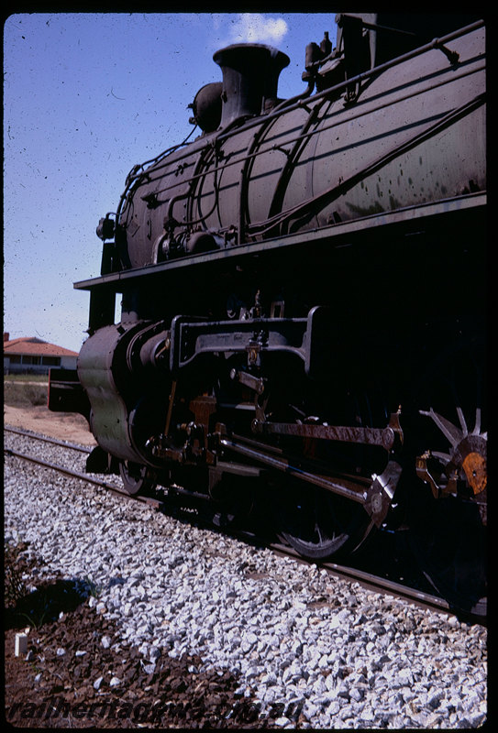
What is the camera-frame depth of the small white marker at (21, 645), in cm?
325.6
